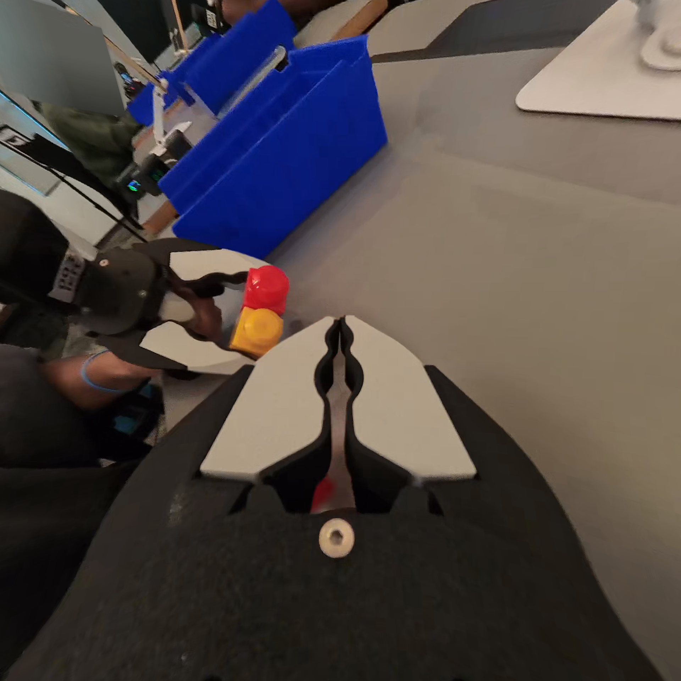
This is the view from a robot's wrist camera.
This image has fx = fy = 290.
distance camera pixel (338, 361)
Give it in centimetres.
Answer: 24.2 centimetres
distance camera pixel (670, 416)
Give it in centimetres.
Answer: 13.3 centimetres
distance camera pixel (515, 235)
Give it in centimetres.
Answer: 21.8 centimetres
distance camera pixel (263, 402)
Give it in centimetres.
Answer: 8.1 centimetres
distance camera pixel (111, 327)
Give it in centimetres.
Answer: 21.4 centimetres
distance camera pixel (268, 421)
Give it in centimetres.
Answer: 7.5 centimetres
